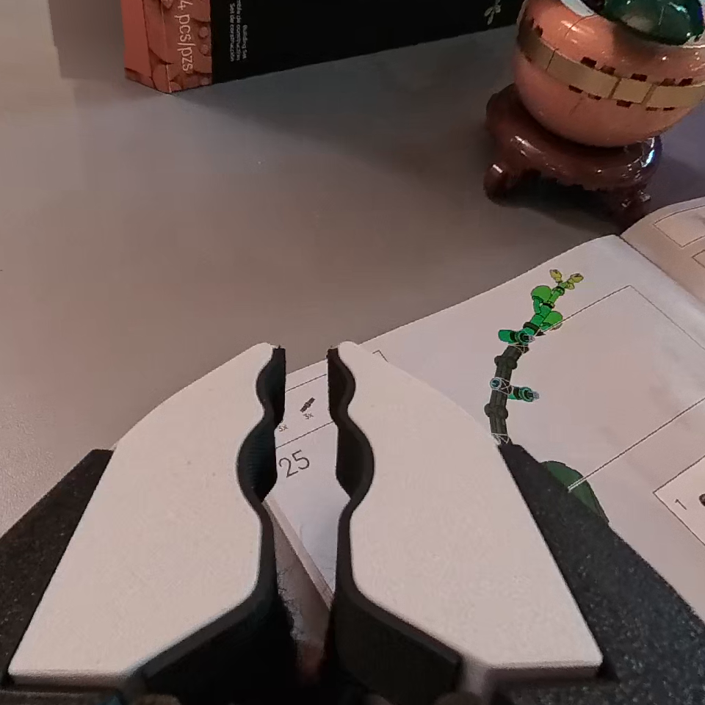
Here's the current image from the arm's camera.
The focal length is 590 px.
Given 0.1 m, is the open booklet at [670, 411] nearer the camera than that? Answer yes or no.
no
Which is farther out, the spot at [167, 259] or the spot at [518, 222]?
the spot at [518, 222]
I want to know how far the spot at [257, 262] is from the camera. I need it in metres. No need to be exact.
0.23 m
